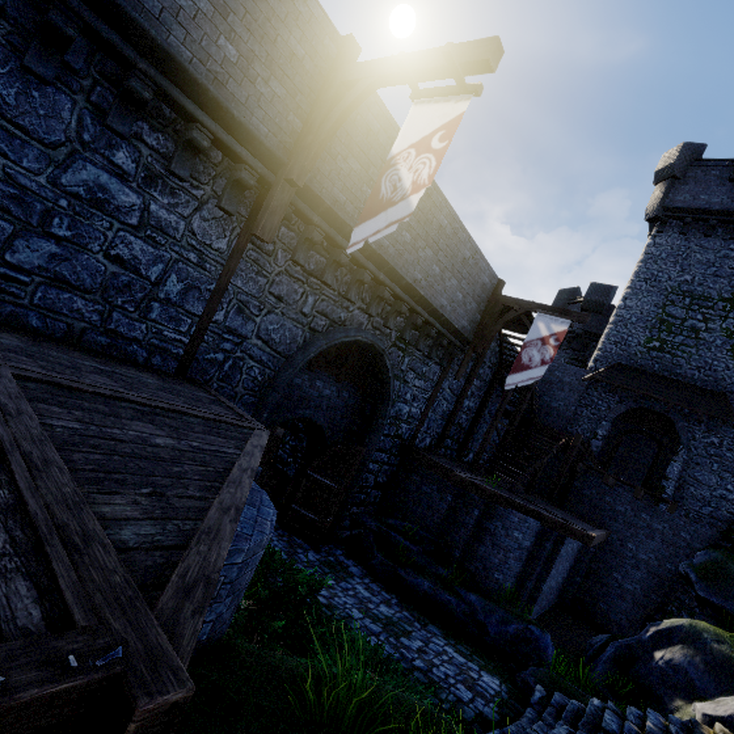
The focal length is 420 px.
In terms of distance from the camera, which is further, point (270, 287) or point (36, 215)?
point (270, 287)

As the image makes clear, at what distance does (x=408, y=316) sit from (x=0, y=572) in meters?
12.0

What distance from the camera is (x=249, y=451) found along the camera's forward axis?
523 cm

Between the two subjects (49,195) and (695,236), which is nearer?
(49,195)

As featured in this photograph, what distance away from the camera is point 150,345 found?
7.40 meters

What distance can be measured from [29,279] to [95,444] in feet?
13.1

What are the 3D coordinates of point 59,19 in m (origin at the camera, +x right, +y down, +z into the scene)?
(-3.74, -4.22, 4.99)

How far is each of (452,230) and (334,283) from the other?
14.4 ft

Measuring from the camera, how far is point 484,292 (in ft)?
50.0

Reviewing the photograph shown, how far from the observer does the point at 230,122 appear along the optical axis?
6.78 meters

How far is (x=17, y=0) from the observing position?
16.1 feet

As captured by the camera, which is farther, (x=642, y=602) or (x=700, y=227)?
(x=700, y=227)

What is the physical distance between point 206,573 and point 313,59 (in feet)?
27.5

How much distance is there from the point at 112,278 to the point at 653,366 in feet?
76.8

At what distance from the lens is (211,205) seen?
24.4 feet

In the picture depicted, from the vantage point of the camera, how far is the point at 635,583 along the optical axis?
19153 millimetres

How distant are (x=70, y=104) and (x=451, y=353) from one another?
12432 millimetres

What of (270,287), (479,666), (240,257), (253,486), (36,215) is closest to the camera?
(253,486)

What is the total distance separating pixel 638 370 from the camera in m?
21.5

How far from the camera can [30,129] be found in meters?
5.35

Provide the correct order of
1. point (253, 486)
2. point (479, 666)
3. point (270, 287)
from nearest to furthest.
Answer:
point (253, 486), point (270, 287), point (479, 666)

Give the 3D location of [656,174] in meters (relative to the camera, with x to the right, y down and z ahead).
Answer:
(15.64, -10.41, 23.76)

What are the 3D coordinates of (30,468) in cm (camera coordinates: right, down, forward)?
(-215, 65, 256)
